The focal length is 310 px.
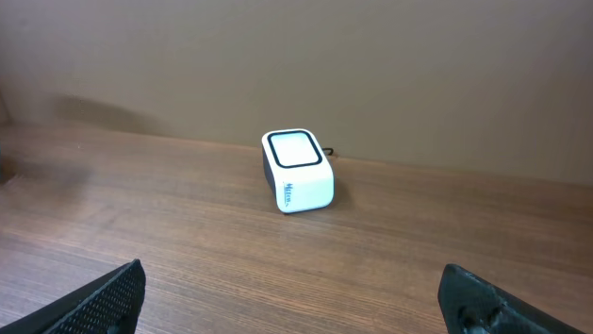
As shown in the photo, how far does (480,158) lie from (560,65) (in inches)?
7.19

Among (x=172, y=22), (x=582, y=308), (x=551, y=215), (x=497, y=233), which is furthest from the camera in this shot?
(x=172, y=22)

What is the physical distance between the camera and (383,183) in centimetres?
54.0

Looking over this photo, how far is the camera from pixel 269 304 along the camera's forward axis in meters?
0.308

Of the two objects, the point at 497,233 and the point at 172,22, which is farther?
the point at 172,22

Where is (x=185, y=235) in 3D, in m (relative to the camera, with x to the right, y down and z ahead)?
(-0.147, 0.091, 0.402)

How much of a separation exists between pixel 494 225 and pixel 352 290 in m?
0.250

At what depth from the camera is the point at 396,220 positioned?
1.446 feet

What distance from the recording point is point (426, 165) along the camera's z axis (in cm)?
60.4

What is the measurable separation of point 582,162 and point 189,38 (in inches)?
29.78

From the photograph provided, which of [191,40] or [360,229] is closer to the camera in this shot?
[360,229]

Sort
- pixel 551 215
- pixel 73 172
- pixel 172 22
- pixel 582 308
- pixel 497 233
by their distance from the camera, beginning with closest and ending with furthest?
pixel 582 308 < pixel 497 233 < pixel 551 215 < pixel 73 172 < pixel 172 22

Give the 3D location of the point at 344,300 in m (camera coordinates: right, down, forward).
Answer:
(0.049, 0.137, 0.314)

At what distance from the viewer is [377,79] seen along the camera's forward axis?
55.4 centimetres

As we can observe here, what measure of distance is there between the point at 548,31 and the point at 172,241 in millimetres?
619

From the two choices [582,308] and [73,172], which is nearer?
[582,308]

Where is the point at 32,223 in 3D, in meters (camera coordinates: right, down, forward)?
(-0.371, 0.079, 0.420)

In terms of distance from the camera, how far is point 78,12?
0.649m

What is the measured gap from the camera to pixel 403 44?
518mm

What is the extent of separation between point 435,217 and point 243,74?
438 millimetres

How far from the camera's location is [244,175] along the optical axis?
1.847 ft

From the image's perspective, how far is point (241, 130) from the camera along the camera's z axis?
2.218ft

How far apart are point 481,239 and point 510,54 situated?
11.84 inches
